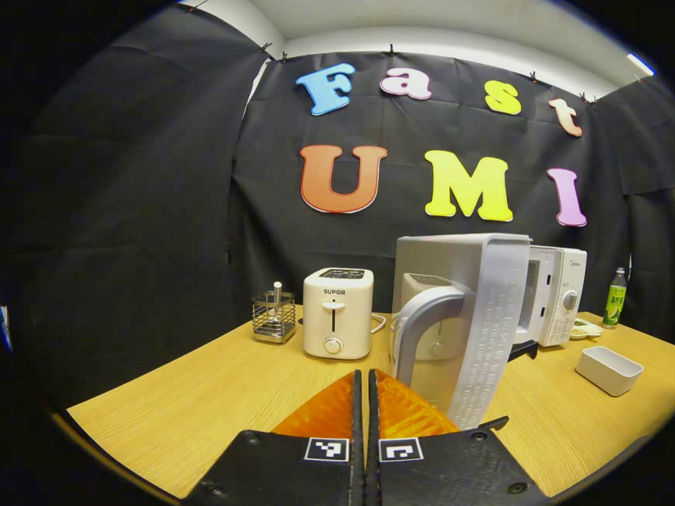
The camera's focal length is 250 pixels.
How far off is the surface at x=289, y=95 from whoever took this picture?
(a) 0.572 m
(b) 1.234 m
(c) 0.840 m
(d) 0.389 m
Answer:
c
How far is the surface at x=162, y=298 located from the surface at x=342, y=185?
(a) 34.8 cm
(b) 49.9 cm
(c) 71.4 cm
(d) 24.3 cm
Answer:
c
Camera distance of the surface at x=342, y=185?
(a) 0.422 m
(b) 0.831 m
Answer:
b
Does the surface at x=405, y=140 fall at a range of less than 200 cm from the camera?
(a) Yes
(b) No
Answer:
a
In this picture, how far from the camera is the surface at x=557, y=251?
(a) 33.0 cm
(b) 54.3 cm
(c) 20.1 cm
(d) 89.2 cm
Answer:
a
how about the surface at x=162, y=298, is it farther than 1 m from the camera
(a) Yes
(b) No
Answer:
b
